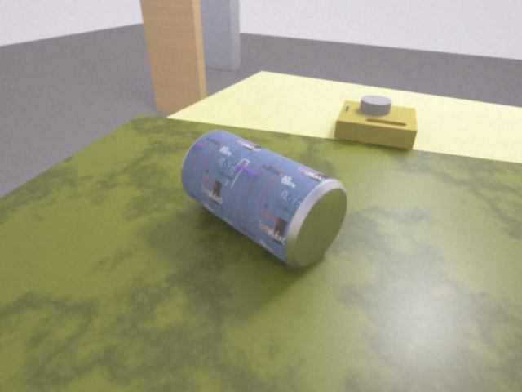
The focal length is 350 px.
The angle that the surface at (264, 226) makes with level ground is 80 deg.
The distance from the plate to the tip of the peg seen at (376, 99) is 15 mm.
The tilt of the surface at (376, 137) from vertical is 0 deg.
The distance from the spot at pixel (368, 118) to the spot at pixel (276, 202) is 267 mm.
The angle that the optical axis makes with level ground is 33 deg.
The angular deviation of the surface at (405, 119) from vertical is 88 deg.
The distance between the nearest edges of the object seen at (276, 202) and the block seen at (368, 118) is 160 mm.
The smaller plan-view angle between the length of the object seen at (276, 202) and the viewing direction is 45 deg.
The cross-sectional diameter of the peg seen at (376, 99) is 39 mm.
